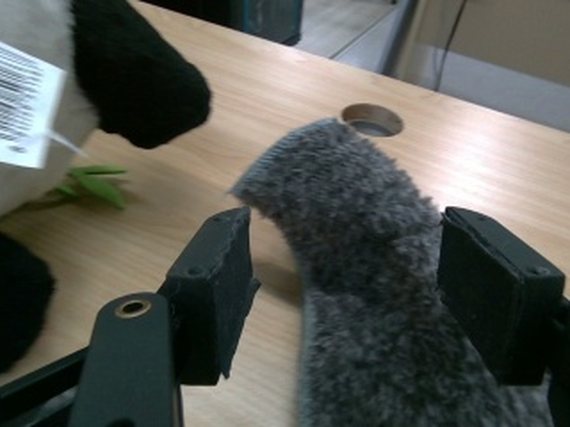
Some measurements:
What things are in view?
Grey fuzzy strip, plush toy, white barcode tag, green leaves, gripper, table
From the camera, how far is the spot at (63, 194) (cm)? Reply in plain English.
Around 21.6 centimetres.
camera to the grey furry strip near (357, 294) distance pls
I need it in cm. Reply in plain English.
The depth is 15.4 centimetres.
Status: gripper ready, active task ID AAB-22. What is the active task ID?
AAB-22
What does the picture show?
A black gripper is positioned over a grey fuzzy piece of material on a wooden table, with a black and white plush toy to the left.
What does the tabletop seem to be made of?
It seems to be made of light wood or a wood-look laminate.
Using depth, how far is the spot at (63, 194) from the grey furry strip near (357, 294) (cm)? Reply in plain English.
Roughly 16.6 centimetres.
